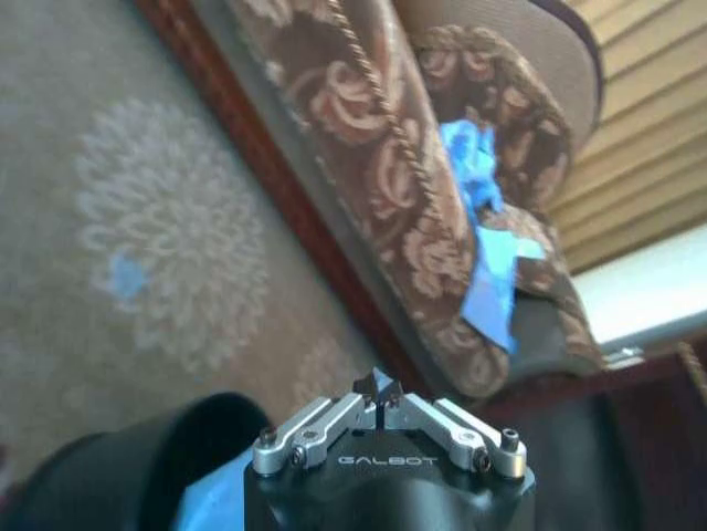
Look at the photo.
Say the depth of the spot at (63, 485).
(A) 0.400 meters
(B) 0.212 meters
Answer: (A) 0.400 meters
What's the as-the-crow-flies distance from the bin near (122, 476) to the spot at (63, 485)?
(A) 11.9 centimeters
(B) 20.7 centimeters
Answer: (A) 11.9 centimeters
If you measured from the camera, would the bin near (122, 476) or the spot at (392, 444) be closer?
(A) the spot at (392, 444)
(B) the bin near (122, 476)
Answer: (A) the spot at (392, 444)
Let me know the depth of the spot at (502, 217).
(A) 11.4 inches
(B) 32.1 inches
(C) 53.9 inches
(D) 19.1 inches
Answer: (C) 53.9 inches
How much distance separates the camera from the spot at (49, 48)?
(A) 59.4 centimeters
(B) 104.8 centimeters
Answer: (A) 59.4 centimeters
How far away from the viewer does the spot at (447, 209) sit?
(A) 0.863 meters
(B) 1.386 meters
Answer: (A) 0.863 meters
